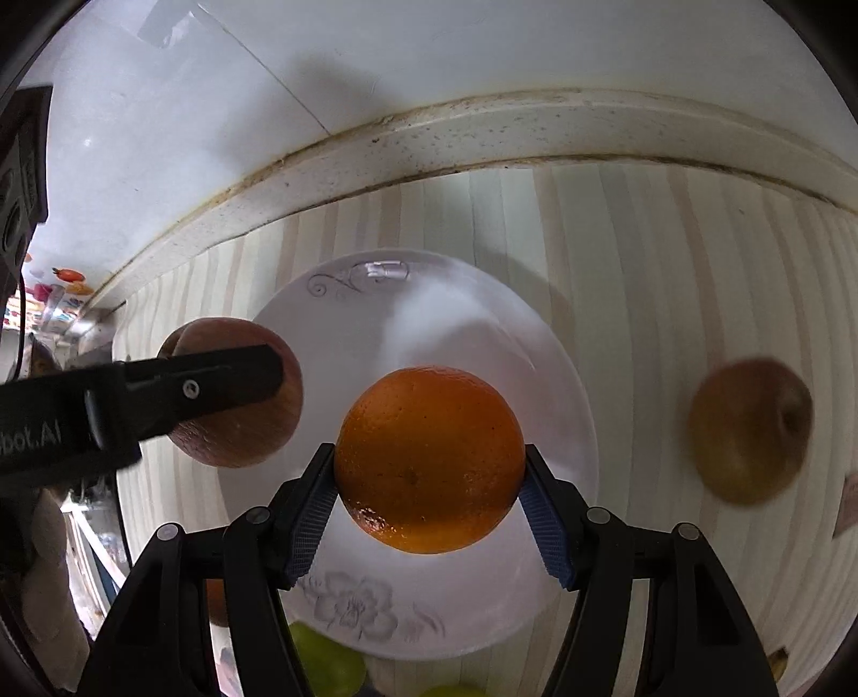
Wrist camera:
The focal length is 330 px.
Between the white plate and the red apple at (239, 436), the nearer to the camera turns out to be the red apple.
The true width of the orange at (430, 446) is 5.5 centimetres.
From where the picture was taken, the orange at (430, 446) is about 8.4 centimetres away.
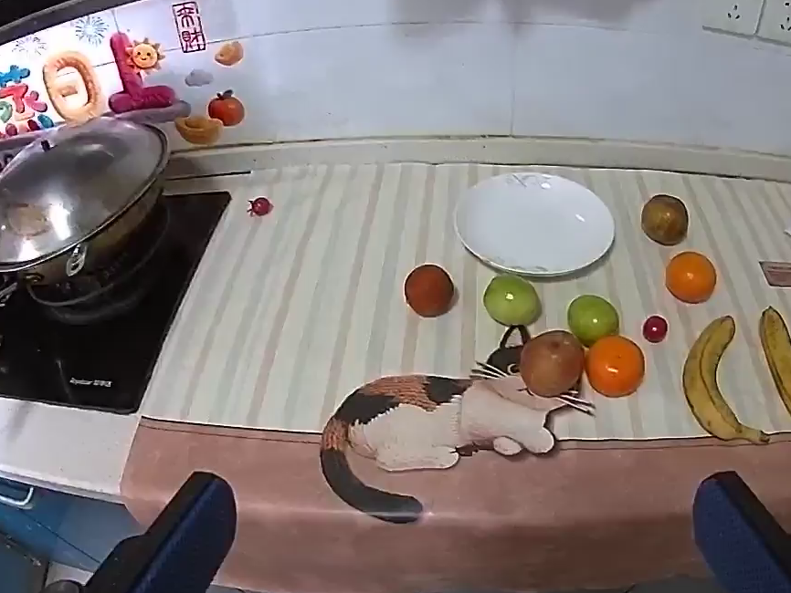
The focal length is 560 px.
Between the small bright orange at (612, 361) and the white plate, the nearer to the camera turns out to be the small bright orange.
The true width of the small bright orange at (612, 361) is 6.2 centimetres.
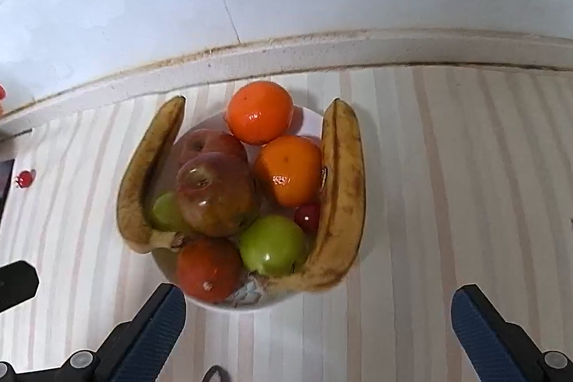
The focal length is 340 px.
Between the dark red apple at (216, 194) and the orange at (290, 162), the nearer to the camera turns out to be the dark red apple.
